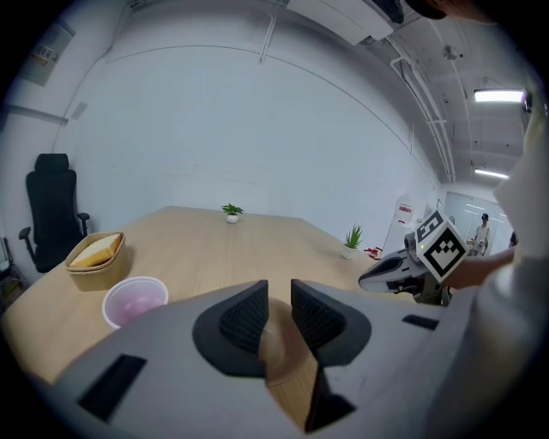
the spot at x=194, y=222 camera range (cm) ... 54.0
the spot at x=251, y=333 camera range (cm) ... 7.8
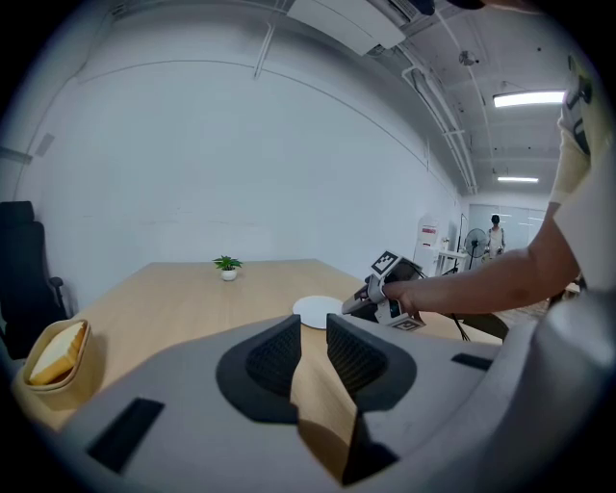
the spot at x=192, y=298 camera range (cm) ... 34.4
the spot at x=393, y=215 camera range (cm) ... 148.6
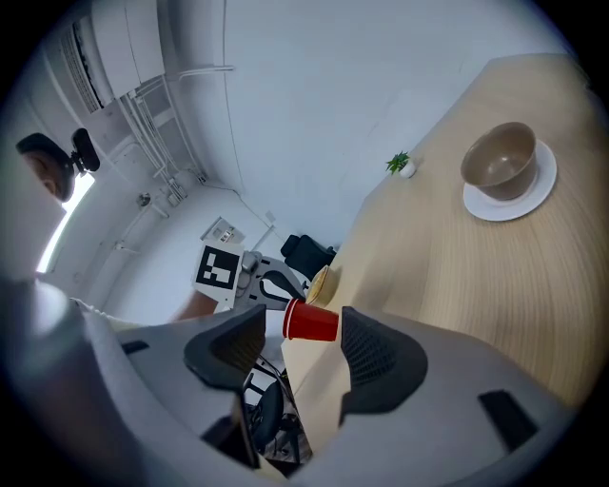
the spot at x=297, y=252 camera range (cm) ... 201.6
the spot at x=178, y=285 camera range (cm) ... 164.3
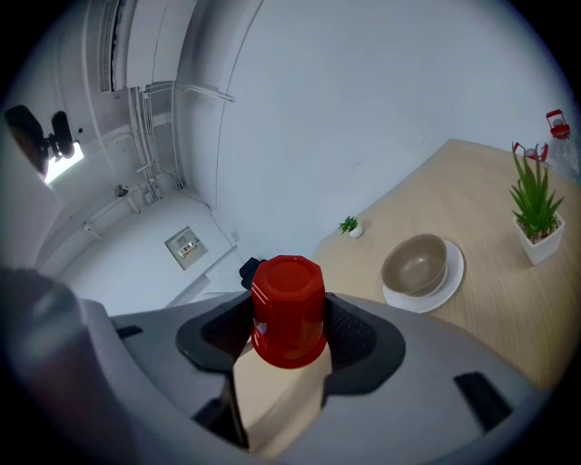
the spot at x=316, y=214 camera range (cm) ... 102.8
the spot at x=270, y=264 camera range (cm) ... 10.1
